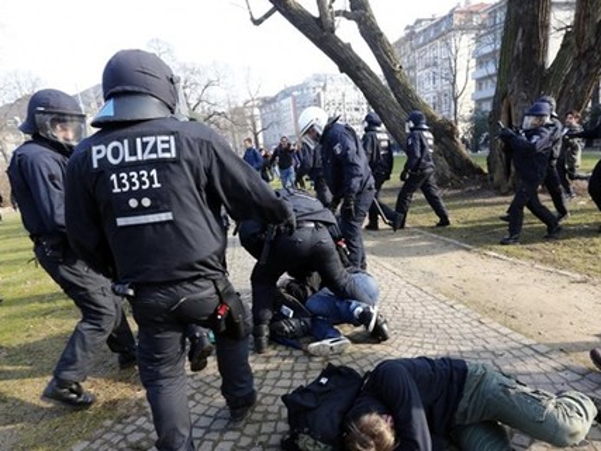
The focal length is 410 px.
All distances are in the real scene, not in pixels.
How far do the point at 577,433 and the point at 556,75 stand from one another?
852 cm

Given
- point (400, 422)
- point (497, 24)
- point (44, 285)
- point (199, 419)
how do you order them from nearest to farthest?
point (400, 422) < point (199, 419) < point (44, 285) < point (497, 24)

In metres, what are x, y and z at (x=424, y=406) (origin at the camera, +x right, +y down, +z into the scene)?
(0.65, 0.95, 2.08)

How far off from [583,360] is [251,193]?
2.71m

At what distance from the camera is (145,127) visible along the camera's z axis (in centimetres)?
192

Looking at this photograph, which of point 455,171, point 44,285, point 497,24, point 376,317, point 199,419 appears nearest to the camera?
point 199,419

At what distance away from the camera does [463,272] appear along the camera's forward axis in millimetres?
4984

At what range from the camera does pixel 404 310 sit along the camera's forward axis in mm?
4055

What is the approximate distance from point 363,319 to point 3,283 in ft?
23.5

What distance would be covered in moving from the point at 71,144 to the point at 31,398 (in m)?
2.01

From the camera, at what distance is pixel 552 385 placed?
258 cm

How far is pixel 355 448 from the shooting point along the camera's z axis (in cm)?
191

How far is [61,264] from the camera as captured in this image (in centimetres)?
304

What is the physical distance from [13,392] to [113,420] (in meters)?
1.20

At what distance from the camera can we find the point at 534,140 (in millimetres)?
5434

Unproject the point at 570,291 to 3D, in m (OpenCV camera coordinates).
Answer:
(2.87, 0.70, 4.04)

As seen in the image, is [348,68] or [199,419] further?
[348,68]

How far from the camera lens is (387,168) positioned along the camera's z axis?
26.2 ft

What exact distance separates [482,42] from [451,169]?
37.8 metres

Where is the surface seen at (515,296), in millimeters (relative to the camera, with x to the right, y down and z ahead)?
(2275, 751, 4082)

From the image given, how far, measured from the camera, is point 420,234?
7.15 m

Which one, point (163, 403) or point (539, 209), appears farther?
point (539, 209)

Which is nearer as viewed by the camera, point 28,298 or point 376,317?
point 376,317
